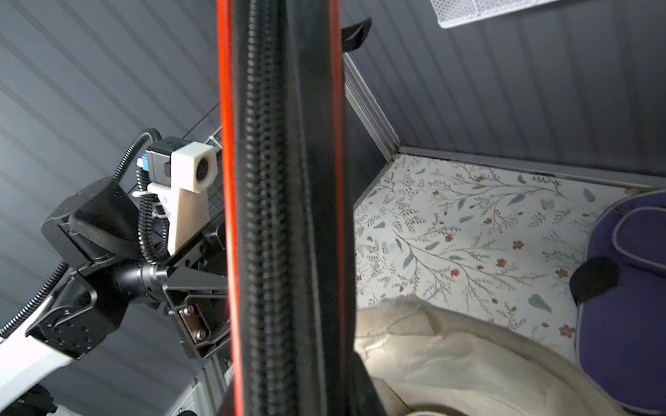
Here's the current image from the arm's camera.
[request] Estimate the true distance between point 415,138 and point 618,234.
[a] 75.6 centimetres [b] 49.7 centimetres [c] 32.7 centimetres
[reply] b
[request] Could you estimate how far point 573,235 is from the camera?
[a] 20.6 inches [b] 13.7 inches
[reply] a
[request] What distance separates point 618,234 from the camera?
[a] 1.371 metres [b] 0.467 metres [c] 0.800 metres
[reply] b
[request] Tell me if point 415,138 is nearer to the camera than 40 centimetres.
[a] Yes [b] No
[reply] b
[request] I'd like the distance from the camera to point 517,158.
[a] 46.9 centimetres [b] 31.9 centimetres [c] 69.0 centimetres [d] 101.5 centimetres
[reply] c
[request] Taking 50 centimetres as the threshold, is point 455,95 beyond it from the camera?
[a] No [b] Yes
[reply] b
